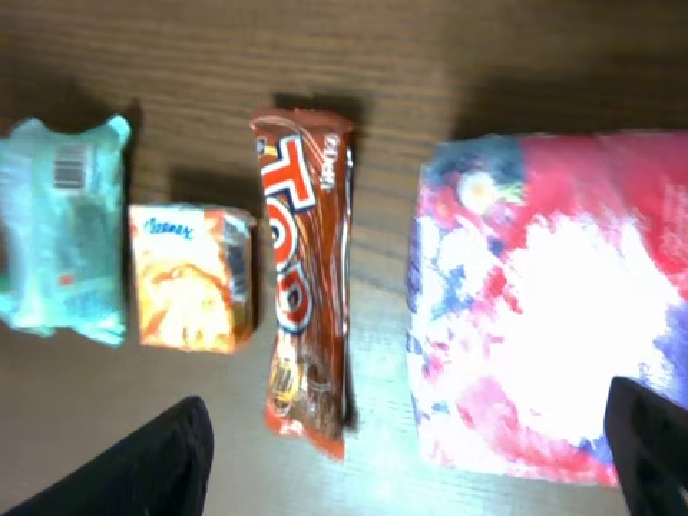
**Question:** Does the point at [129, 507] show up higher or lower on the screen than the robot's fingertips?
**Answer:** The point at [129, 507] is lower in the 2D image.

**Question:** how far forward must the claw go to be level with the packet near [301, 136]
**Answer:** The packet near [301, 136]: 5 inches.

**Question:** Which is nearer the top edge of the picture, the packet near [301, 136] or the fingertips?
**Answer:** The packet near [301, 136] is nearer the top of the picture than the fingertips.

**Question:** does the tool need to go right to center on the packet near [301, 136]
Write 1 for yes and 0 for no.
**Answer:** 0

